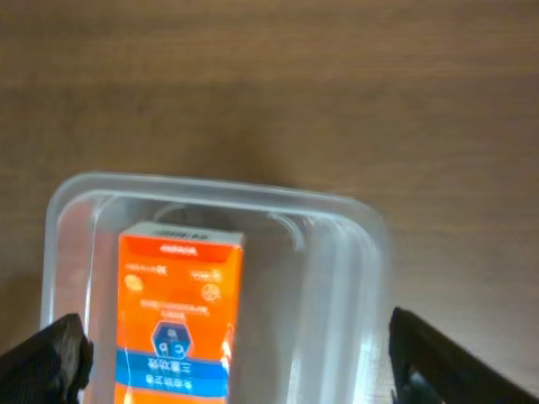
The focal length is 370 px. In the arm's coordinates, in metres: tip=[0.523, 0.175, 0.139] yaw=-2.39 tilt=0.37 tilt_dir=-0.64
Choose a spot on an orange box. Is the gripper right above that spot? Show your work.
Orange box: pixel (179, 262)
Going straight down, the gripper lands at: (233, 268)
Error right in the picture ≈ -0.025 m
Error up in the picture ≈ 0.003 m
Picture right, in the arm's axes = (cos(yaw), sin(yaw)) = (cos(-2.39), sin(-2.39)) = (-0.731, -0.683)
Picture up, in the arm's axes = (-sin(yaw), cos(yaw)) = (0.683, -0.731)
Move = error right · picture right + error up · picture up = -0.025 · (-0.731, -0.683) + 0.003 · (0.683, -0.731) = (0.020, 0.015) m
Target = tip + move = (0.523, 0.175) + (0.020, 0.015) = (0.543, 0.190) m
Distance to move = √(0.020² + 0.015²) = 0.025 m
Lined up (within 0.02 m)? 0.025 ≥ 0.02, so no
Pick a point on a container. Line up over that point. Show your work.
Container: pixel (313, 291)
Going straight down, the gripper lands at: (233, 268)
Error right in the picture ≈ 0.049 m
Error up in the picture ≈ -0.032 m
Picture right, in the arm's axes = (cos(yaw), sin(yaw)) = (cos(-2.39), sin(-2.39)) = (-0.731, -0.683)
Picture up, in the arm's axes = (-sin(yaw), cos(yaw)) = (0.683, -0.731)
Move = error right · picture right + error up · picture up = 0.049 · (-0.731, -0.683) + (-0.032) · (0.683, -0.731) = (-0.058, -0.010) m
Target = tip + move = (0.523, 0.175) + (-0.058, -0.010) = (0.465, 0.165) m
Distance to move = √((-0.058)² + (-0.010)²) = 0.059 m
Lined up before the move (within 0.02 m)? 0.059 ≥ 0.02, so no
